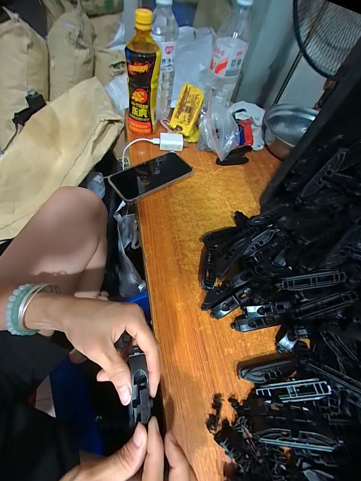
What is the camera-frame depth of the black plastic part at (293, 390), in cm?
22.7
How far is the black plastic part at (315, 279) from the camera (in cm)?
25.6
